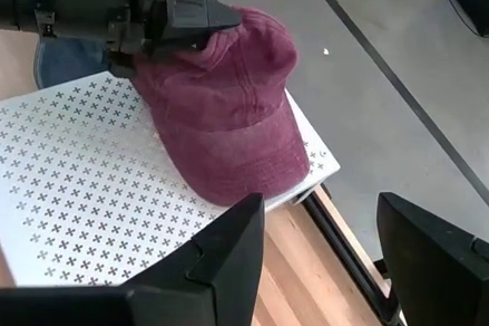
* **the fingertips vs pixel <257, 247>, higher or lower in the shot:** higher
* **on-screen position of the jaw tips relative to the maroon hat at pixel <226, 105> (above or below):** below
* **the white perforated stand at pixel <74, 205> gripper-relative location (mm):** 205 left / 107 down / 182 forward
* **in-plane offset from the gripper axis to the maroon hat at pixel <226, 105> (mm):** 74 left / 30 down
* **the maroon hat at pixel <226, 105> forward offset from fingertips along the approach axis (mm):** 239
